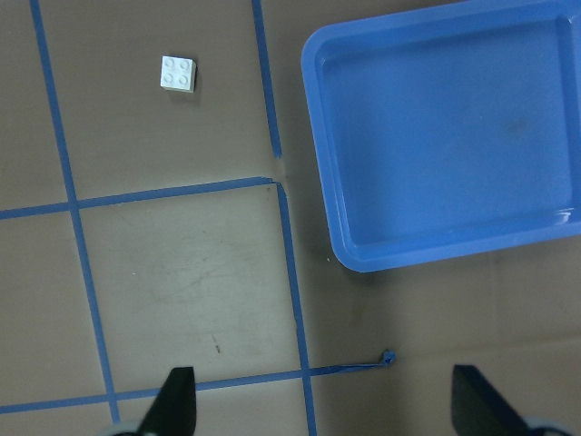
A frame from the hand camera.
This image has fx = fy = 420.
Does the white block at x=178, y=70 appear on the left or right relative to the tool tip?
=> left
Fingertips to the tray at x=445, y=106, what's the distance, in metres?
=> 0.402 metres
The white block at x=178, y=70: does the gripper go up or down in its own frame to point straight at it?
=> up
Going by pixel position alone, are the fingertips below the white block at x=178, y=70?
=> yes
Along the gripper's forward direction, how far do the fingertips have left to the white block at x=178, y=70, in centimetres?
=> 31.2 centimetres
